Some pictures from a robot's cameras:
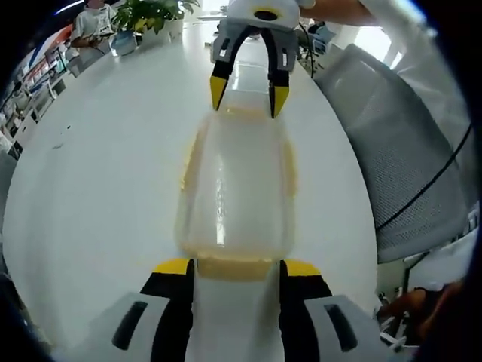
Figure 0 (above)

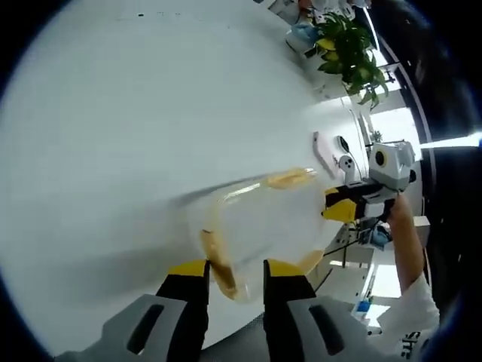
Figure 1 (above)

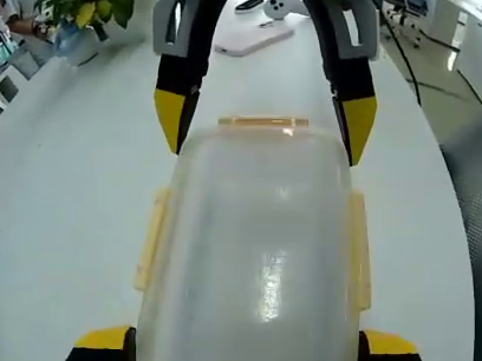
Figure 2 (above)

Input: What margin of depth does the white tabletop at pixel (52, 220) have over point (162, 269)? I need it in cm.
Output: 10.0 centimetres behind.
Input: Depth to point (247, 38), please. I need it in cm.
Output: Around 39.7 centimetres.
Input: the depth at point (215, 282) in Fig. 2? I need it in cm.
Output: It's about 13.0 centimetres away.
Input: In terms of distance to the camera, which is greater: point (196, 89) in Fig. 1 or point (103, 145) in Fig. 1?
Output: The farther one is point (196, 89) in Fig. 1.
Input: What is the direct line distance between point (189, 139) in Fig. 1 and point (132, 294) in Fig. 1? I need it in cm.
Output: My estimate is 18.6 centimetres.
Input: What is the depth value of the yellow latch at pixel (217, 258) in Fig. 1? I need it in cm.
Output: The yellow latch at pixel (217, 258) in Fig. 1 sits about 10.3 centimetres away.
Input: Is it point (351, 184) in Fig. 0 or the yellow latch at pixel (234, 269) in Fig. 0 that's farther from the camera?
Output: That's point (351, 184) in Fig. 0.
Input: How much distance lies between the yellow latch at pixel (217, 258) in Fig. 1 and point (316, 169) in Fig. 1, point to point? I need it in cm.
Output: Looks like 33.0 centimetres.
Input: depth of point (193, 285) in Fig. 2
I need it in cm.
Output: It's 13.1 centimetres away.
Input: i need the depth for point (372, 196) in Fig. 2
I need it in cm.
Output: The depth is 20.2 centimetres.
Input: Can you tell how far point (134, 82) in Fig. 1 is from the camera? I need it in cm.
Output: Approximately 12.9 centimetres.
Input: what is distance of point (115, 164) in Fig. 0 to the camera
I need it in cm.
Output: Close to 15.8 centimetres.
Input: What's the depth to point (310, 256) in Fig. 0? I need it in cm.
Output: It's 13.6 centimetres away.
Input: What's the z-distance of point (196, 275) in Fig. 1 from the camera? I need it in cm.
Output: Depth: 8.3 centimetres.
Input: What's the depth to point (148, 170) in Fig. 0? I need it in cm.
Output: It's roughly 15.9 centimetres from the lens.
